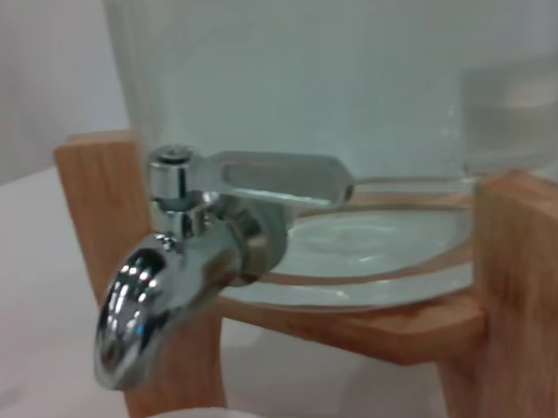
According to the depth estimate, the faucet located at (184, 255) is 174 mm from the camera.
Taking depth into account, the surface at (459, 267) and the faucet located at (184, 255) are 90 mm apart.
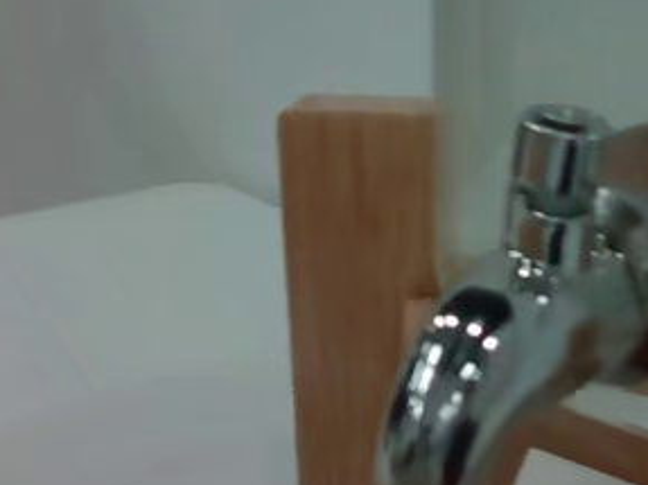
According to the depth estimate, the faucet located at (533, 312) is 201 mm from the camera.
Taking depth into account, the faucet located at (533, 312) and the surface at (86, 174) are 677 mm apart.
